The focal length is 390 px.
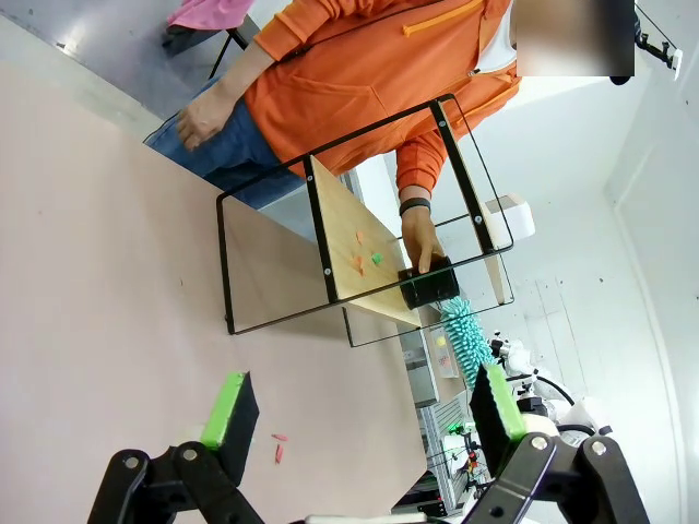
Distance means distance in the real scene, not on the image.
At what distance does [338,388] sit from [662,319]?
3.69m

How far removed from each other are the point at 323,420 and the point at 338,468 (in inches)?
3.63

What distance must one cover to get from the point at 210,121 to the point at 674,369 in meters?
4.00

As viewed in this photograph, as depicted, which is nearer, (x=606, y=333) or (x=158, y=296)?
(x=158, y=296)

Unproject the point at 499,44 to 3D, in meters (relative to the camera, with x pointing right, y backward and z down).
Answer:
(0.261, -0.600, -0.436)

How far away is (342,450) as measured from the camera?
69.2 cm

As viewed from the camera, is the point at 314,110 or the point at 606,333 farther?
the point at 606,333

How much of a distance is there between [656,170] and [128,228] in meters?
3.95

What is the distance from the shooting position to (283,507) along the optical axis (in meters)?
0.47

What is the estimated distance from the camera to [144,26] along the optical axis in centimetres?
142.0

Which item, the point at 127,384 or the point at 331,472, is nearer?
the point at 127,384

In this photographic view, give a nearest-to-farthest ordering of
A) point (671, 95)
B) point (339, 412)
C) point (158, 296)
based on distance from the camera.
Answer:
1. point (158, 296)
2. point (339, 412)
3. point (671, 95)

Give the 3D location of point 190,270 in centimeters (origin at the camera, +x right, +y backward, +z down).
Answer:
(-21.6, -48.0, -1.5)

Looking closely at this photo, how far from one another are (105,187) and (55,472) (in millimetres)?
304

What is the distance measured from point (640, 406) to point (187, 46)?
14.205 feet

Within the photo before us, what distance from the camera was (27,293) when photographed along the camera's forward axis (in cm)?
25.4

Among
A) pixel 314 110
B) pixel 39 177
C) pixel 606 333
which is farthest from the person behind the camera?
pixel 606 333

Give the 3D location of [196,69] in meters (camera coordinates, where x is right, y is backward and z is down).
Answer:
(-0.869, -1.790, -1.147)

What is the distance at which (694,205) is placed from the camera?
2339 millimetres

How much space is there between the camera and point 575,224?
11.893 feet

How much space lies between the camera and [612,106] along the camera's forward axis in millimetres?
2578

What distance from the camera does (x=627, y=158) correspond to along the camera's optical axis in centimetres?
316.2

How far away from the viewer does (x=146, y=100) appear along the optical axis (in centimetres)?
136.0
